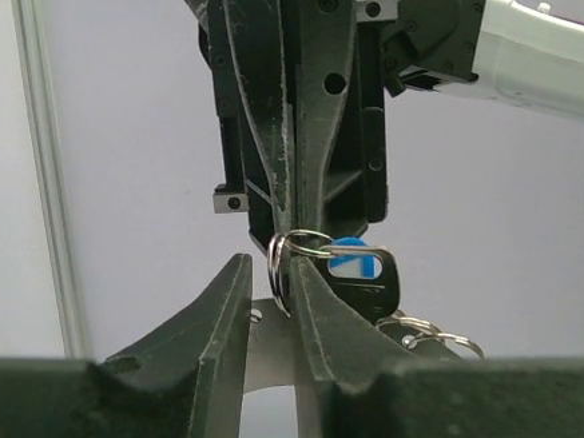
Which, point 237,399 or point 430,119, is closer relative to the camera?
point 237,399

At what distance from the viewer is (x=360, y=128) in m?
0.21

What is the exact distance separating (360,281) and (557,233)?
0.63m

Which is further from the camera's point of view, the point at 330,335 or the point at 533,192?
the point at 533,192

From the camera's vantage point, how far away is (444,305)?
74.2 centimetres

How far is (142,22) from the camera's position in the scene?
31.33 inches

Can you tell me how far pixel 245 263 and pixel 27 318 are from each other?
2.706ft

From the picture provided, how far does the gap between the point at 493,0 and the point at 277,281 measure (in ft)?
0.79

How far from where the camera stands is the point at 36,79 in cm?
85.2

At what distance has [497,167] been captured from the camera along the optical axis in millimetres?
695

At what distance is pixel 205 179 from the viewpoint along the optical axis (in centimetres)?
81.1

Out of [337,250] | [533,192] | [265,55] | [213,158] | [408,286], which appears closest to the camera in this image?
[337,250]

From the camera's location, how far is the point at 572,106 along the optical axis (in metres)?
0.33

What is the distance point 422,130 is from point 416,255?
0.18 metres

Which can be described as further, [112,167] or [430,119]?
[112,167]

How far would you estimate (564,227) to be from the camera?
27.00 inches

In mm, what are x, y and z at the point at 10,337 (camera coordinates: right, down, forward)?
(-439, 184, 802)

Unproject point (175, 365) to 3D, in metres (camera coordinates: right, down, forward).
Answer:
(-0.017, 0.021, 0.076)

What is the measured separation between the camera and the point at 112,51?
81.7cm

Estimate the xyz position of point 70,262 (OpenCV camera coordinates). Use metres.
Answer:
(-0.386, 0.075, 0.897)

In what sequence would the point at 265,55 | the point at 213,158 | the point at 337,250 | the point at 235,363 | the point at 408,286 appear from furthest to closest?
the point at 213,158 → the point at 408,286 → the point at 265,55 → the point at 337,250 → the point at 235,363

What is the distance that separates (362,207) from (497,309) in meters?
0.58

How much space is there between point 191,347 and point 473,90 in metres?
0.29
